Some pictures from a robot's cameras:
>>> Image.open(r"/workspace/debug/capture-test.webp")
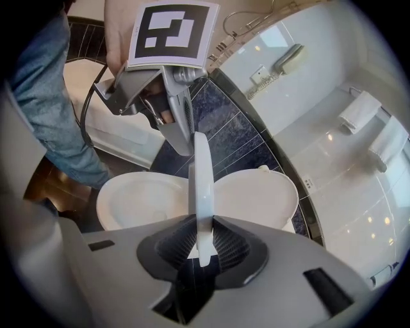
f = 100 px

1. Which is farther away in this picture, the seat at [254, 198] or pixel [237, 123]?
Pixel [237, 123].
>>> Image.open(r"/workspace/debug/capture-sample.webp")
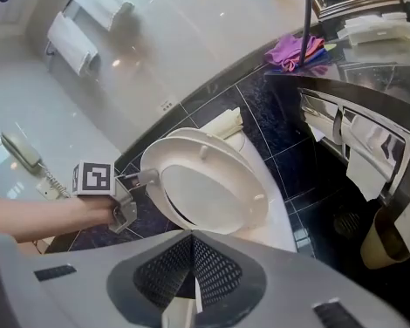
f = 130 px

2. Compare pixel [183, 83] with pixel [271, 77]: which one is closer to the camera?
Pixel [271, 77].
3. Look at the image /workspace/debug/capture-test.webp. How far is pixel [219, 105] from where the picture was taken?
44.4 cm.
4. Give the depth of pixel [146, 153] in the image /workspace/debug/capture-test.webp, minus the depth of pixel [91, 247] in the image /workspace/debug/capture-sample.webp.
35.6 cm.
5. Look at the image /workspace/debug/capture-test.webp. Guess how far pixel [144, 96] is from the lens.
8.4 cm.
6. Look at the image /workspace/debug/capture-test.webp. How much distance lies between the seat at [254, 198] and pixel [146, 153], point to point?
79.9 cm.
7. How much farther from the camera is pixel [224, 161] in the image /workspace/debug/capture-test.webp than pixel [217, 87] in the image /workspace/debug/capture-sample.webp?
34.2 cm.
